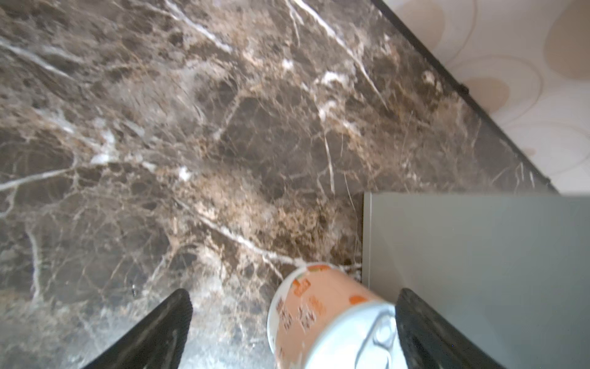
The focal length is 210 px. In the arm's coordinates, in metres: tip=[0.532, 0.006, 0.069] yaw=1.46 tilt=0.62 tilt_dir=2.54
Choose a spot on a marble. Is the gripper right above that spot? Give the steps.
Marble: at (203, 127)
Where the gripper would land: (265, 268)
Error right in the image: about -0.042 m
Error up in the image: about 0.090 m
Image right, in the arm's axes = (cos(yaw), sin(yaw)) = (cos(1.46), sin(1.46)) = (0.111, 0.994)
Image up, in the arm's axes = (-sin(yaw), cos(yaw)) = (-0.994, 0.111)
Move = error right * image right + error up * image up = -0.042 * (0.111, 0.994) + 0.090 * (-0.994, 0.111) = (-0.094, -0.032) m
Target = tip + move = (0.532, 0.006) + (-0.094, -0.032) = (0.438, -0.026) m
Length of the move = sqrt((-0.094)^2 + (-0.032)^2) = 0.099 m
Lined up (within 0.02 m)? 0.099 >= 0.02, so no
